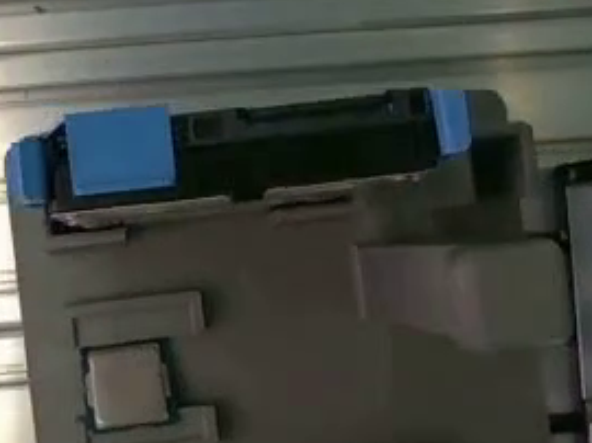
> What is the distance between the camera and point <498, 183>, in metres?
0.371 m
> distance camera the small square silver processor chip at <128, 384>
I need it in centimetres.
35.0 cm
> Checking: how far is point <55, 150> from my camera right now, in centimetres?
21.3 cm
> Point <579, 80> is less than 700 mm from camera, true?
yes
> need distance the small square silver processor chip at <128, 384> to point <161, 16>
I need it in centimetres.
15.8 cm
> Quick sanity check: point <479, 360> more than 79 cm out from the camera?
no
